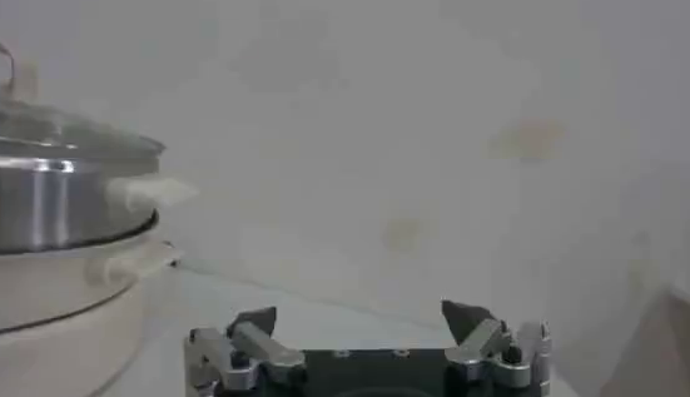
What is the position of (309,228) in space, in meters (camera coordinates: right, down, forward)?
(-0.055, 0.047, 0.640)

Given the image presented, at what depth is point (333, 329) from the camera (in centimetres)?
56.4

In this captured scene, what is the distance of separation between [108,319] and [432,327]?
18.29 inches

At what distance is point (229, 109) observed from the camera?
2.057 feet

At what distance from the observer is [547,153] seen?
0.597 meters

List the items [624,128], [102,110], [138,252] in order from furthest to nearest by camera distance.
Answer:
[102,110], [624,128], [138,252]

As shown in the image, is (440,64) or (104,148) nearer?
(104,148)

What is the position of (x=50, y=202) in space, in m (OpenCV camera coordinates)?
(-0.195, 0.003, 0.267)

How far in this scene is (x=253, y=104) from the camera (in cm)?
62.2

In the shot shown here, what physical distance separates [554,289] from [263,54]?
1.864 feet

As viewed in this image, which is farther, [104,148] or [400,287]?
[400,287]

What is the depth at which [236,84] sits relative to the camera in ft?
2.037

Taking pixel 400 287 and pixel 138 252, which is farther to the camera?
pixel 400 287

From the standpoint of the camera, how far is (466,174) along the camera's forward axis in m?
0.610

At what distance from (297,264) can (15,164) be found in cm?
43.9

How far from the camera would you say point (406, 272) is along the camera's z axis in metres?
0.638

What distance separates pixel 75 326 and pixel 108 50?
0.498 m

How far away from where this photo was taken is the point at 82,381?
0.321m

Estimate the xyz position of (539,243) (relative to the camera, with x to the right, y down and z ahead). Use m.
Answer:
(0.295, 0.069, 0.617)

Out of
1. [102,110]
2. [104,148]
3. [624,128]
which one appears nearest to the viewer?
[104,148]

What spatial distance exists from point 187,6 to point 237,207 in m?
0.306

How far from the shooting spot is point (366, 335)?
56.6 cm

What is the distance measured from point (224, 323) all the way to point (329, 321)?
15.1 cm
